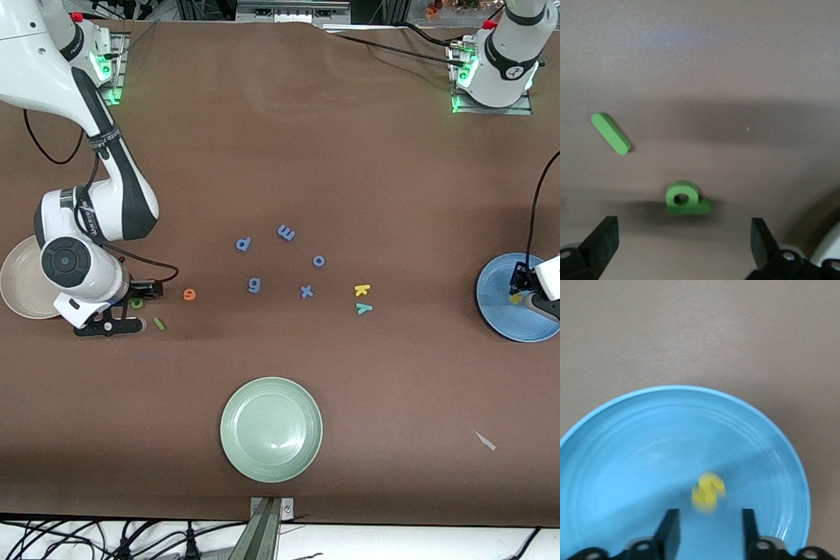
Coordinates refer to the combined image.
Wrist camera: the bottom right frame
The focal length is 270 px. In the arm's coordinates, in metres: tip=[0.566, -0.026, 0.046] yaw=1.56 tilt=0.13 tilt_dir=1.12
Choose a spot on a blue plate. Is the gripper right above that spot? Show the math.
Blue plate: at (586, 460)
Spot straight below the gripper: (706, 495)
Error right in the image ≈ -0.085 m
Error up in the image ≈ 0.033 m
Image right, in the arm's axes = (cos(yaw), sin(yaw)) = (cos(1.56), sin(1.56)) = (0.011, 1.000)
Image up, in the arm's axes = (-sin(yaw), cos(yaw)) = (-1.000, 0.011)
Move = error right × image right + error up × image up = -0.085 × (0.011, 1.000) + 0.033 × (-1.000, 0.011) = (-0.034, -0.085) m
New position = tip + move = (0.566, -0.026) + (-0.034, -0.085) = (0.532, -0.111) m
Distance to move = √((-0.034)² + (-0.085)²) = 0.092 m
Lined up (within 0.02 m)? 0.092 ≥ 0.02, so no
